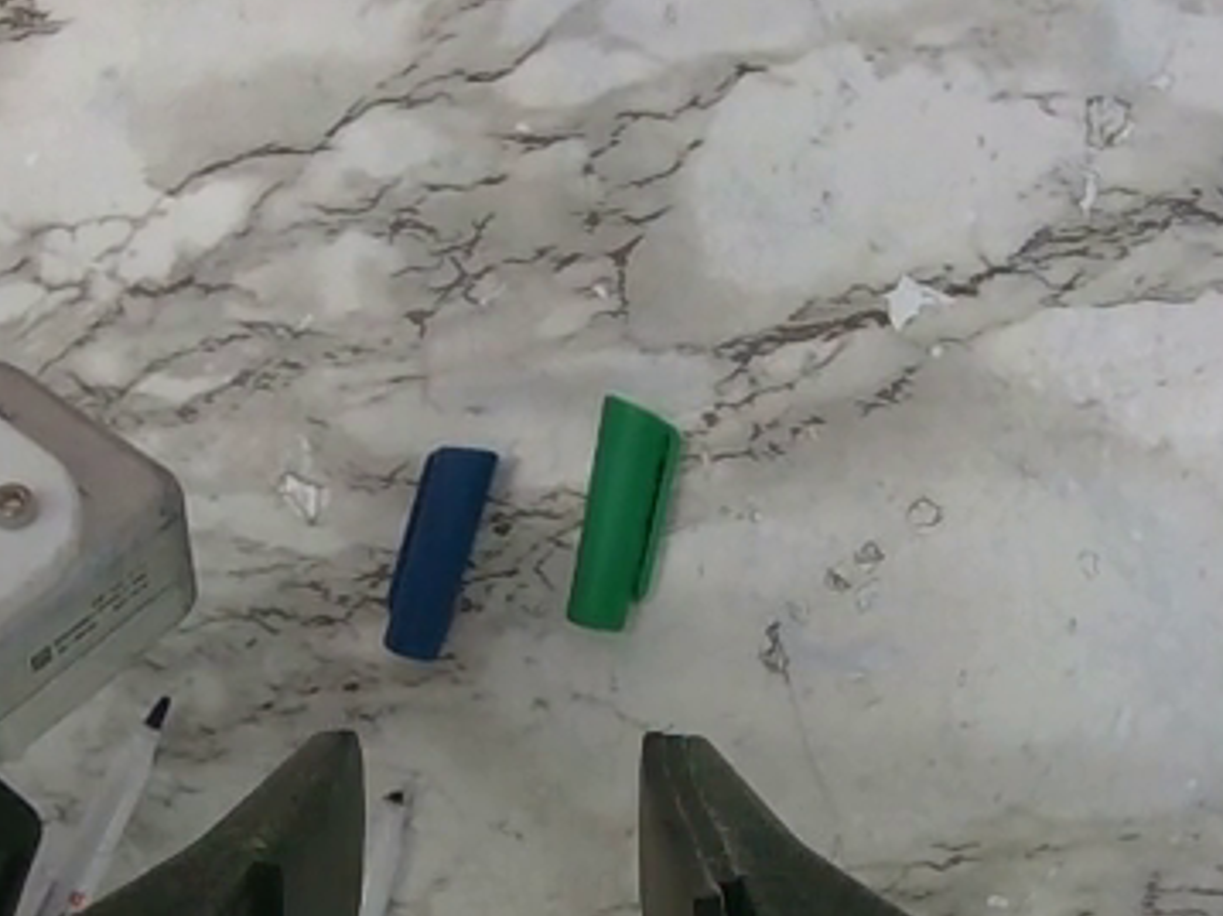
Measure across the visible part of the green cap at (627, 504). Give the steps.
Physical size ≈ 4.0 cm
Edge pixels: (604, 632), (645, 410)
Size in the image = sqrt((645 - 604)^2 + (632 - 410)^2) = 226 px
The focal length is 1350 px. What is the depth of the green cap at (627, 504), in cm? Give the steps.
Distance from the camera = focal length * physical size / size in the image = 1350 * 4.0 / 226 = 23.9 cm
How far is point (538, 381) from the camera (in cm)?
25.5
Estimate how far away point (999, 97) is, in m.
0.230
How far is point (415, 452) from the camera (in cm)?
26.3
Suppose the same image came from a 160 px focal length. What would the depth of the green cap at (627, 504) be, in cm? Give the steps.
Distance from the camera = focal length * physical size / size in the image = 160 * 4.0 / 226 = 2.8 cm
